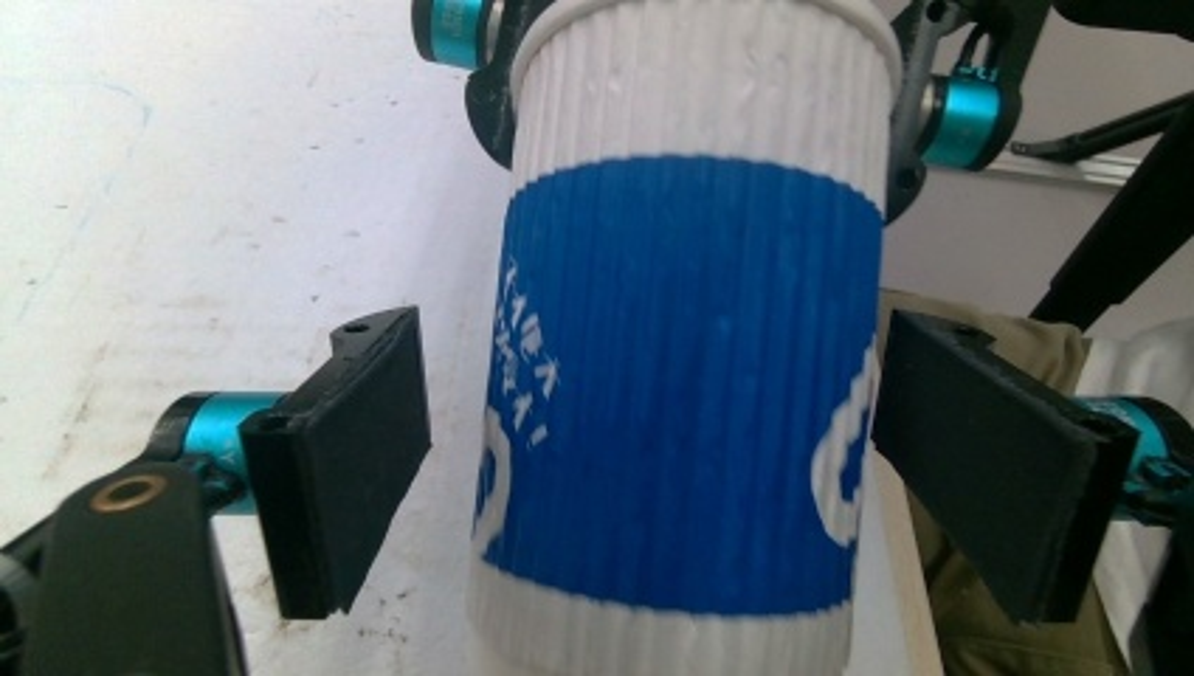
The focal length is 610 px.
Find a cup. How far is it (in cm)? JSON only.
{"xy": [691, 350], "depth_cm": 7.2}
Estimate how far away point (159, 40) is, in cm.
30.4
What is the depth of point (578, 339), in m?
0.076
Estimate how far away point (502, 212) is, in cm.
25.1
